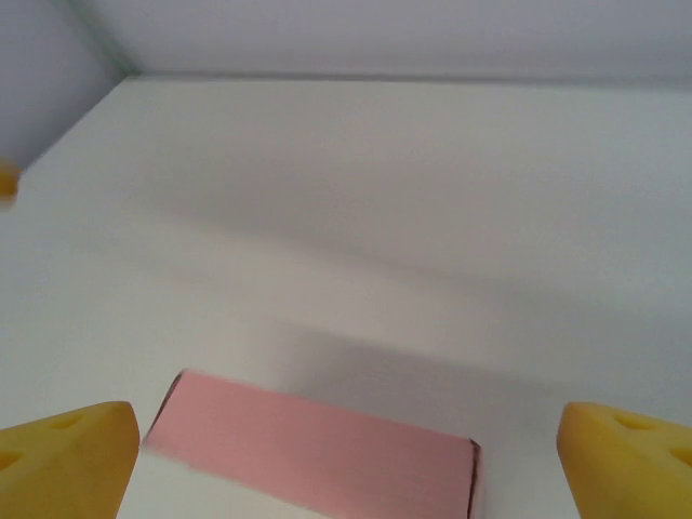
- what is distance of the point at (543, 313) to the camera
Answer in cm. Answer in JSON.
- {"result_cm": 28.6}
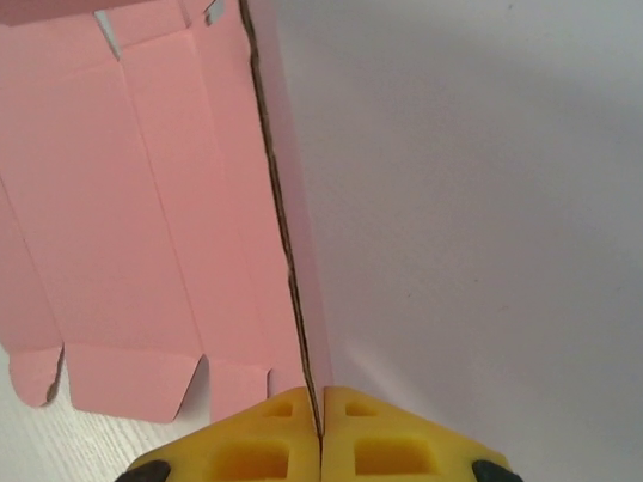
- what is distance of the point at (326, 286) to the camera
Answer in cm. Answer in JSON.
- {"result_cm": 25.3}
